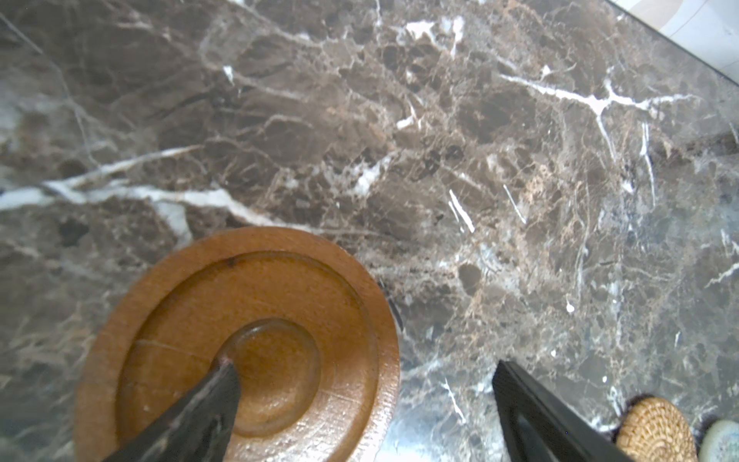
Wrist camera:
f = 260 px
Relative to the gripper, where exactly is the brown wooden saucer-shaped coaster @ <263, 295>: left/right, above/below, ahead/behind, in centimetres? Format: JSON Count left and down and forward as positive. -> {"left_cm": 4.1, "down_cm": -2.0, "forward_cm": 1.9}
How far is it from the fingertips to the brown disc @ <655, 437>, in centimetres? Format: JSON -> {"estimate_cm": 24.5}
